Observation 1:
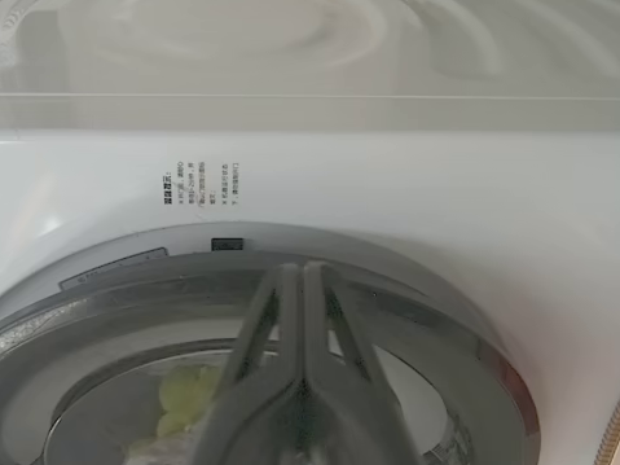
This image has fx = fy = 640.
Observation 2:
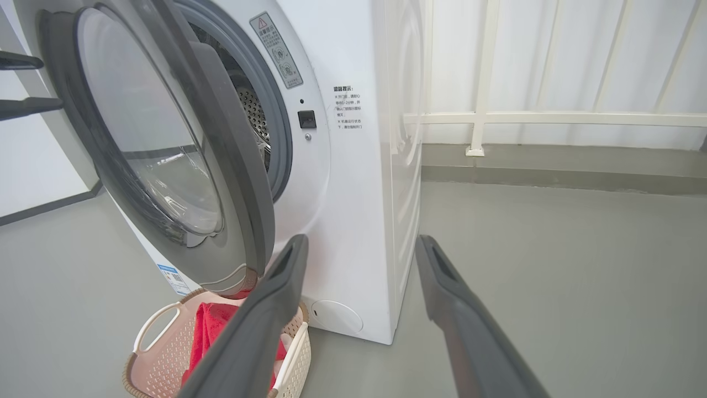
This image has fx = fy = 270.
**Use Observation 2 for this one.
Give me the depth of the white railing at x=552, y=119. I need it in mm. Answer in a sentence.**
The z-distance from the camera to the white railing at x=552, y=119 is 898 mm.

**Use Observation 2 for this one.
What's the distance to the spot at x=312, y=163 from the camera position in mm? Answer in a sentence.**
The scene depth at the spot at x=312, y=163 is 355 mm.

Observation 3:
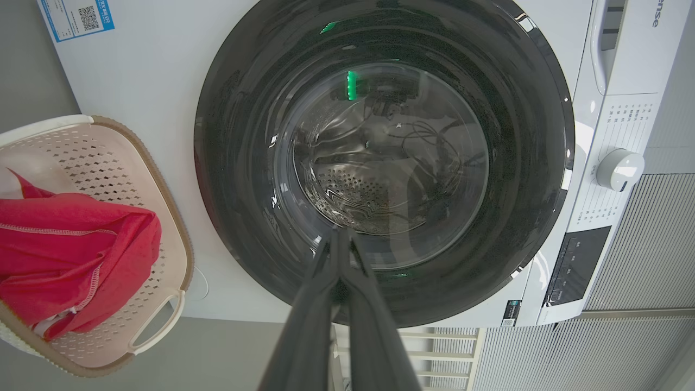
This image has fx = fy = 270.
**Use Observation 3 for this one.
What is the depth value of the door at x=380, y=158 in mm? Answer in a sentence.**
The camera's distance to the door at x=380, y=158 comes out to 361 mm.

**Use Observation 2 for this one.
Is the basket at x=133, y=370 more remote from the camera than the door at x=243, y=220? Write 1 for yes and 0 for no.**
1

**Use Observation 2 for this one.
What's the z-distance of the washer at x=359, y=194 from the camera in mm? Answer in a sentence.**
The depth of the washer at x=359, y=194 is 334 mm.

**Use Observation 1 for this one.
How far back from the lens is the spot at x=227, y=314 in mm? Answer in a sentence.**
From the lens, the spot at x=227, y=314 is about 364 mm away.

